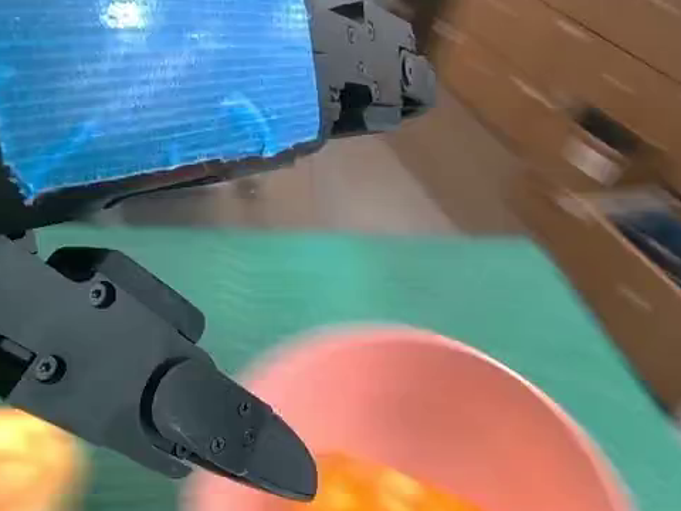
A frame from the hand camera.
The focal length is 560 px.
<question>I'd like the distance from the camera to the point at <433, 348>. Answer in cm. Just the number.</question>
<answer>31.9</answer>
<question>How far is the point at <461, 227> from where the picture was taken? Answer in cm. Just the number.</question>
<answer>165.7</answer>
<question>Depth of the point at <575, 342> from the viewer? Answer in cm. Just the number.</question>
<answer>49.2</answer>
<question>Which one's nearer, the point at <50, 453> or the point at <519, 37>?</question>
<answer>point at <50, 453></answer>
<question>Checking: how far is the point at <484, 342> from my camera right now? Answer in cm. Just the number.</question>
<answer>46.8</answer>
